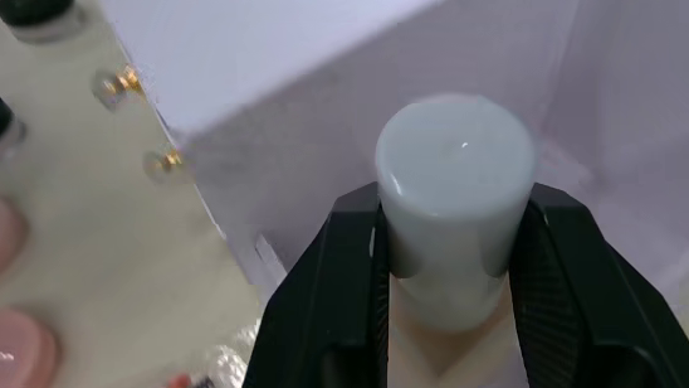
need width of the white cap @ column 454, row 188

about 2.1 cm

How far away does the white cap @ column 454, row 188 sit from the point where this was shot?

about 7.4 cm

